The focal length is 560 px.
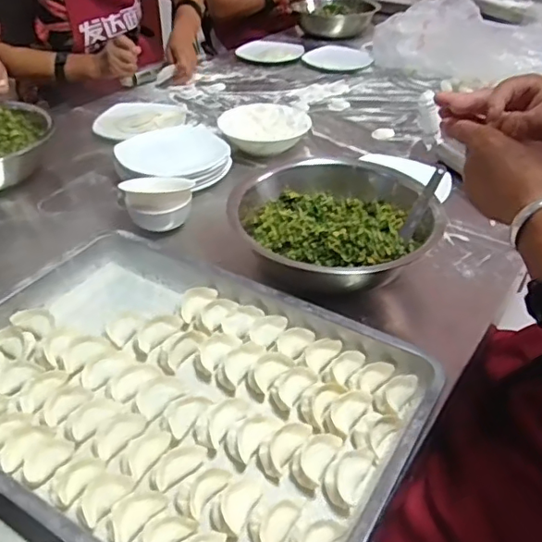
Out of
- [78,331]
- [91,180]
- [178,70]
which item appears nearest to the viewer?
[78,331]

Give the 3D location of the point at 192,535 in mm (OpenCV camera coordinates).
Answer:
(-66, 224, 473)

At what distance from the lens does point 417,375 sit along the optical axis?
1.939 ft

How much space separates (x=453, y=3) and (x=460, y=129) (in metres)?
1.487

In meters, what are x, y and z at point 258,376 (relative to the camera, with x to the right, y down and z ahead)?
(-0.013, 0.112, 0.594)

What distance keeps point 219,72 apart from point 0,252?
0.824 metres

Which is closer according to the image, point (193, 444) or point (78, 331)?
point (193, 444)

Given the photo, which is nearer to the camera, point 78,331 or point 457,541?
point 457,541

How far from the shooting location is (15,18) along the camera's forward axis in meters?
1.339

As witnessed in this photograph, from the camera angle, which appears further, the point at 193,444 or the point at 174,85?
the point at 174,85

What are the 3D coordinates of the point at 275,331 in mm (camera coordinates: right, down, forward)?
(5, 71, 655)

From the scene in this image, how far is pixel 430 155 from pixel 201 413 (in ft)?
2.346

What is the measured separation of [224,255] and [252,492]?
37.2cm

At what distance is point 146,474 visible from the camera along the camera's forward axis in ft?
1.693

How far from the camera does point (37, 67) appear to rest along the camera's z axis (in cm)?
135.0

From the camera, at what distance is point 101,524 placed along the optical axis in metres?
0.482

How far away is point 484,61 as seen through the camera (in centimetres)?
134.1

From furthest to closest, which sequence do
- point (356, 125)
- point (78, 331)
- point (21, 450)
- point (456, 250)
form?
point (356, 125) > point (456, 250) > point (78, 331) > point (21, 450)

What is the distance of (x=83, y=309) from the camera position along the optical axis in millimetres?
702

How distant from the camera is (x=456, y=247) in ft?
2.737

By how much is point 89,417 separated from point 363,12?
1.609 meters

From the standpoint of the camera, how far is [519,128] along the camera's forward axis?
20.66 inches

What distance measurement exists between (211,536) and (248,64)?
51.30 inches
